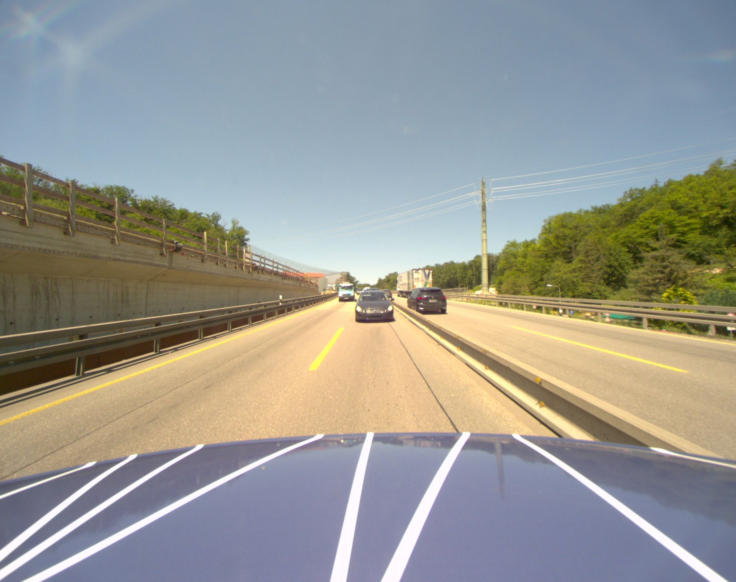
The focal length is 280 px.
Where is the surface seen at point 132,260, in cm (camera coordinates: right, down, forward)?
(-931, -120, 1129)

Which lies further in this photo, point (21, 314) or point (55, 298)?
point (55, 298)

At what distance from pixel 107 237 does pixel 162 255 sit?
2.67 m

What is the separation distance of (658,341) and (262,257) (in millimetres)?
25035

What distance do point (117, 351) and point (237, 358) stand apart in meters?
2.35

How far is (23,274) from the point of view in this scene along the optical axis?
844 cm

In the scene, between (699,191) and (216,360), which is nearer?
(216,360)

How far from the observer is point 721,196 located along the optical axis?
56313 millimetres

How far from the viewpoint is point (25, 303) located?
8.67 metres

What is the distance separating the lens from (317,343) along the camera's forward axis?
29.6ft

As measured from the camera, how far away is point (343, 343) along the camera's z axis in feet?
28.9

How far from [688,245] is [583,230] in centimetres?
1831

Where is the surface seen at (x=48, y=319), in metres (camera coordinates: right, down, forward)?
(-10.38, 0.94, 9.31)

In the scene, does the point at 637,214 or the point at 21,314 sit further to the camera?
the point at 637,214

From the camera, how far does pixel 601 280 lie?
59687 millimetres

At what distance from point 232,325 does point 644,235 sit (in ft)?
273

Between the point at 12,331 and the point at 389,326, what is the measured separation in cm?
1192

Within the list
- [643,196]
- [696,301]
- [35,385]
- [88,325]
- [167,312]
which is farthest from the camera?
[643,196]

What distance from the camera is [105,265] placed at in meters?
10.2

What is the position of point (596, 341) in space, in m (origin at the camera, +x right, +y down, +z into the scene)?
(6.81, 1.49, 8.38)

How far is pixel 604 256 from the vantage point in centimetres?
6091

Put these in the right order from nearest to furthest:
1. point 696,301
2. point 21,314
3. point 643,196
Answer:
point 21,314, point 696,301, point 643,196

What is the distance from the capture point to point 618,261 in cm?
5874
